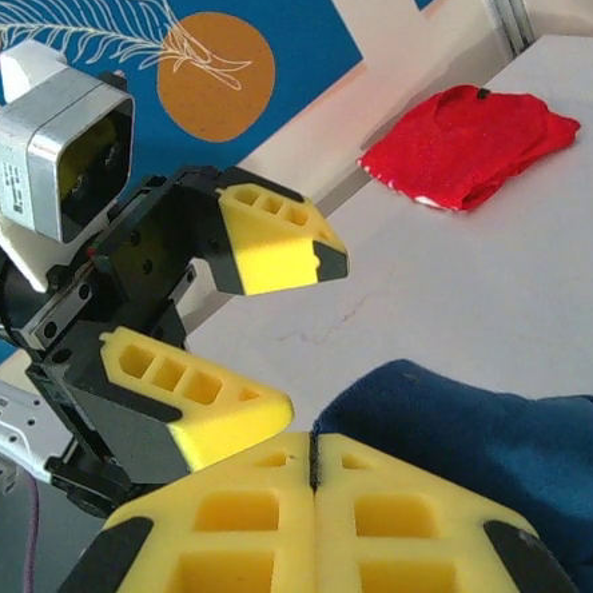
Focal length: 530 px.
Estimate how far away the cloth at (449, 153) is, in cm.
63.2
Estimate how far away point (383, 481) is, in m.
0.073
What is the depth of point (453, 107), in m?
0.721
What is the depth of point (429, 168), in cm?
66.5
